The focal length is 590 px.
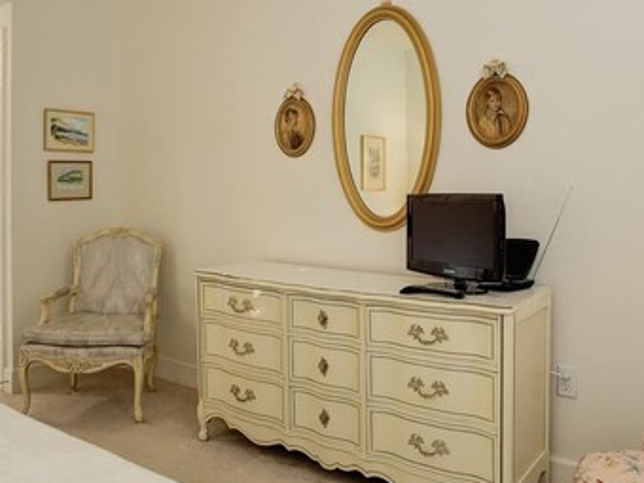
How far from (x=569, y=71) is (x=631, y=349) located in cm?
115

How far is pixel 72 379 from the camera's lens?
12.8 ft

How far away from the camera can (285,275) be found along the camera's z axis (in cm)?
289

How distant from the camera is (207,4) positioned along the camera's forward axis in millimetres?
3630

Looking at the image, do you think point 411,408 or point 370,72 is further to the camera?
point 370,72

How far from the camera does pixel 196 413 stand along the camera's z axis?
3470mm

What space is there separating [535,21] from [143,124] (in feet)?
8.95

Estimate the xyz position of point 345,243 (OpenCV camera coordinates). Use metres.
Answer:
(0.13, 0.00, 3.13)

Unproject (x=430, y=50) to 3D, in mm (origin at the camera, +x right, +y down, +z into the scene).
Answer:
(517, -912, 2723)

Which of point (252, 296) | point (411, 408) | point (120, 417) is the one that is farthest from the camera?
point (120, 417)

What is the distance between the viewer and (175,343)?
4042 mm

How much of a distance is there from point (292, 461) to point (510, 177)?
167cm

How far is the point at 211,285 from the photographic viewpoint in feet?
9.84

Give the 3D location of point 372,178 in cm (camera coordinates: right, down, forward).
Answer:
(26, -33, 300)

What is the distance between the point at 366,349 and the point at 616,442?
1.07 m

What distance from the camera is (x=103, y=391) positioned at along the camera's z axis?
3891 mm

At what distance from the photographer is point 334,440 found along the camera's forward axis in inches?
102

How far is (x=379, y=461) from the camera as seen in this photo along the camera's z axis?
2.46 metres

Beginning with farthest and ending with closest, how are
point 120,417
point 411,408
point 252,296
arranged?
1. point 120,417
2. point 252,296
3. point 411,408

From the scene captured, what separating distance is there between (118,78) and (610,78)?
10.9 feet

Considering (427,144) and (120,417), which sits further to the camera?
(120,417)

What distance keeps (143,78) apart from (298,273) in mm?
2065

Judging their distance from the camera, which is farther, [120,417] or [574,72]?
[120,417]
